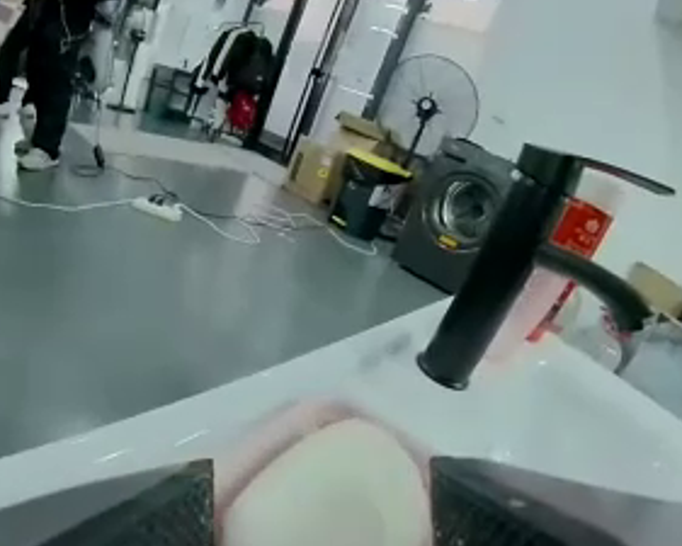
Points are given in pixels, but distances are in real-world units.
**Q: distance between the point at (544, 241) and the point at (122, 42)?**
6309 mm.

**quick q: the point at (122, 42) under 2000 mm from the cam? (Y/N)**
N.

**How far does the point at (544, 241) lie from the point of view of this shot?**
220 mm.

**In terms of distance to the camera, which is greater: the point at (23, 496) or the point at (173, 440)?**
The point at (173, 440).

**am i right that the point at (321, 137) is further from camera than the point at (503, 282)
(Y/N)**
Y.

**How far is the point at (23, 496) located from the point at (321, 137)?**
4138 mm.

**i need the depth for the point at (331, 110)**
3786 mm.

